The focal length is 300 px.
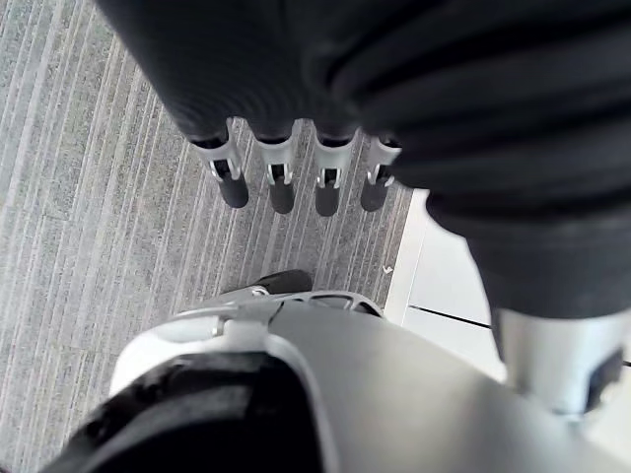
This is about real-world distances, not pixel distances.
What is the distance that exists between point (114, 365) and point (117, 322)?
73 mm

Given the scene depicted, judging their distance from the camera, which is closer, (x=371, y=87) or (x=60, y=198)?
(x=371, y=87)

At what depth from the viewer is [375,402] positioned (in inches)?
2.87

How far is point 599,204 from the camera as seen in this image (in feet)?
0.169

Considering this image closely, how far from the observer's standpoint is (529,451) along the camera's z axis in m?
0.068

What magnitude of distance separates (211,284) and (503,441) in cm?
50.4

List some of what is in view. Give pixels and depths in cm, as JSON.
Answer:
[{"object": "grey striped floor", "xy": [78, 247], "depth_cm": 46.9}]

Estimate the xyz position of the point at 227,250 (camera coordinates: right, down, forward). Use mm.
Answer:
(-170, 10, 513)

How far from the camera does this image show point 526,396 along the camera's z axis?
0.084m

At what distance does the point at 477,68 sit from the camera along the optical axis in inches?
1.94

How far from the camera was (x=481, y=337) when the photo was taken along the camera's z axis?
357 millimetres

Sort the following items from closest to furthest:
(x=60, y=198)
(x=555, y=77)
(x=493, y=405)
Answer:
(x=555, y=77) < (x=493, y=405) < (x=60, y=198)

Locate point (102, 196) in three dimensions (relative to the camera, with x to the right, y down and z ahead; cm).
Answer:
(-35.6, -7.7, 47.3)

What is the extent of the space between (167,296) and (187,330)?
443 mm

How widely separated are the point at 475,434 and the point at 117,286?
0.560 m

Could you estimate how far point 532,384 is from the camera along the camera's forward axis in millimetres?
84

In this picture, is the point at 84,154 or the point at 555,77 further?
the point at 84,154

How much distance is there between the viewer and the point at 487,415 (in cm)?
7.0
